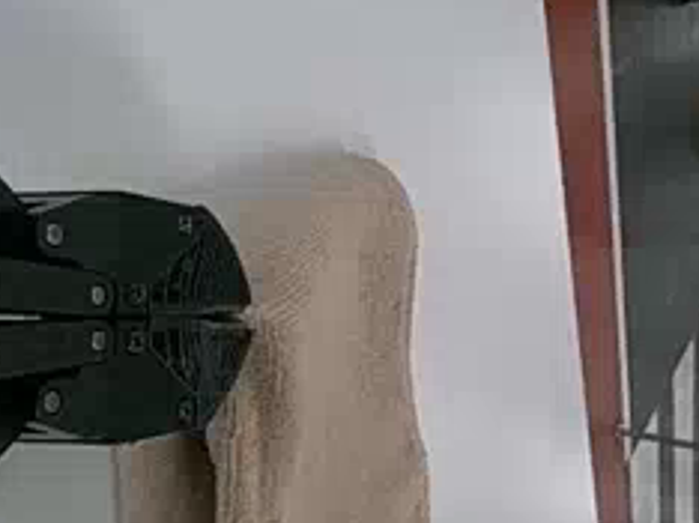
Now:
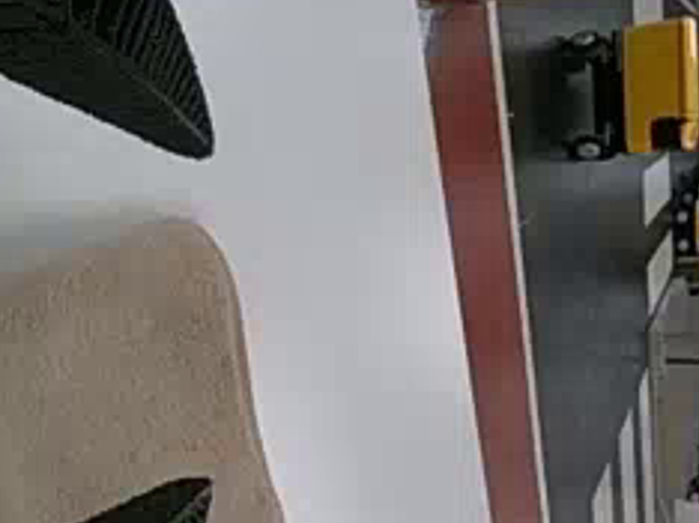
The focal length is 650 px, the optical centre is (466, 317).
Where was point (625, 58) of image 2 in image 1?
out of view
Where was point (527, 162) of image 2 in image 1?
[624, 2]
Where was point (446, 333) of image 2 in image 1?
[529, 60]
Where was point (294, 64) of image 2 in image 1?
out of view
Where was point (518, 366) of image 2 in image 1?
[603, 229]
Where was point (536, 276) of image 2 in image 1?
[627, 133]
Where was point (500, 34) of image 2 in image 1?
out of view
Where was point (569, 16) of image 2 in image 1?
out of view
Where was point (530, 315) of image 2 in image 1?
[618, 175]
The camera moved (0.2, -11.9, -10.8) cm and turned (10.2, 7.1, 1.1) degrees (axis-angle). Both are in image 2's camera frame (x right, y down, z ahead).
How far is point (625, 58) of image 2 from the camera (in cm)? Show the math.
In image 1: out of view, so can't triangulate
Depth by eye ≈ 373.8 cm
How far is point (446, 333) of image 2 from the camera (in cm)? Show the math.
In image 1: (529, 60)
Lens distortion: small
Corrected for the turn = (529, 60) rotated by (-10.2, -7.1, -1.1) degrees = (443, 187)
Disparity in y = 187 - 333 = -146 px
Pixels from centre = 187 - 317 = -130 px
Depth = (focal length × move down - pixels from centre × move ahead) / disparity = (650 × (-11.9) - (-130) × (-10.8)) / (-146) = (-7735 - 1404) / (-146) = -9139 / (-146) = 62.6 cm
